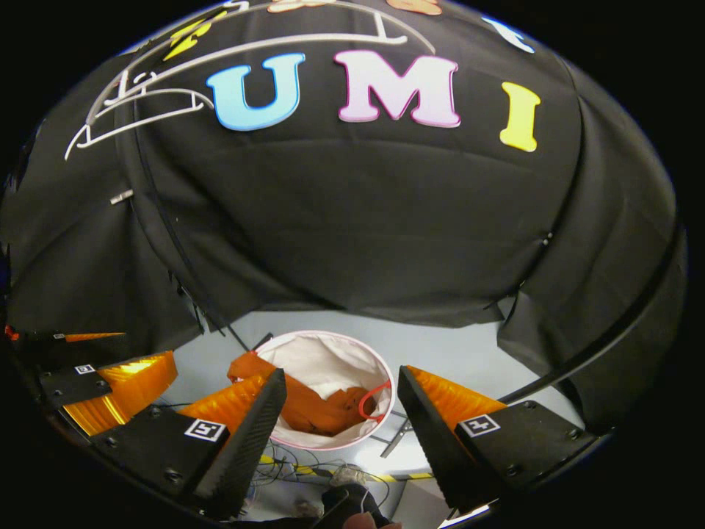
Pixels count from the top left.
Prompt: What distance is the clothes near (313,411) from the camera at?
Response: 20.7 inches

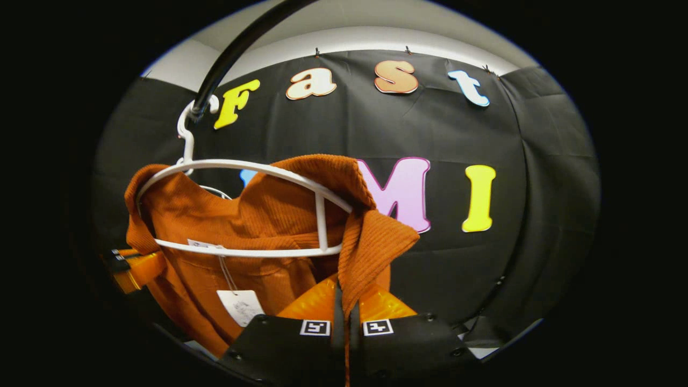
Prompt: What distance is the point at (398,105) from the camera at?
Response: 23.0 inches

